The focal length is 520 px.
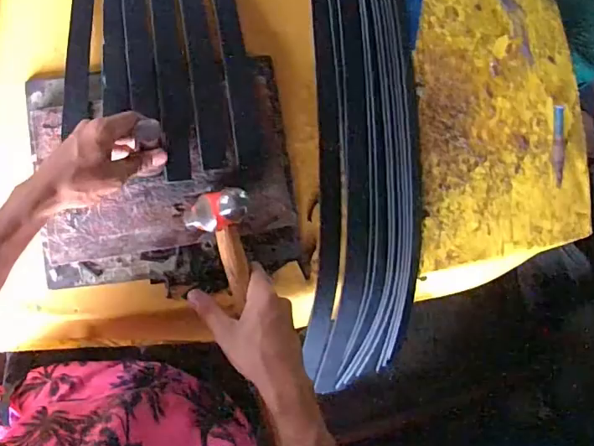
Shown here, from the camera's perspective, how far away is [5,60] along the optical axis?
0.515 metres

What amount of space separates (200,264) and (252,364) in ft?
0.528

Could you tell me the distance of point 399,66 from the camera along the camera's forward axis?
26.37 inches

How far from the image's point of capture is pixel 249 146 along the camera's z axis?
1.943 ft

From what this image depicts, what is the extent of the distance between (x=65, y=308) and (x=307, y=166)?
0.338 meters

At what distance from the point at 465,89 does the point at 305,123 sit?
0.269 m

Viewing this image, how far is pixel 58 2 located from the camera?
53.7 centimetres

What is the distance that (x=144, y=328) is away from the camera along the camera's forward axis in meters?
0.601

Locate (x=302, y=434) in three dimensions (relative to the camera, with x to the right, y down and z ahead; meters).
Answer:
(0.015, 0.192, 0.449)

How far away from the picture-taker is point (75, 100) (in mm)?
526

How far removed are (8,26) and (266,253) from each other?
418 millimetres

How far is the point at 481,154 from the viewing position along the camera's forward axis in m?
0.727

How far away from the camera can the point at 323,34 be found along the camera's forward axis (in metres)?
0.660

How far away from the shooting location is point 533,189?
2.511 ft

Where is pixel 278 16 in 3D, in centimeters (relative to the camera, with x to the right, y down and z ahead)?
(-1.5, -26.3, 63.0)

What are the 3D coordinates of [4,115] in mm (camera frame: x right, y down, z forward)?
(-332, -121, 512)
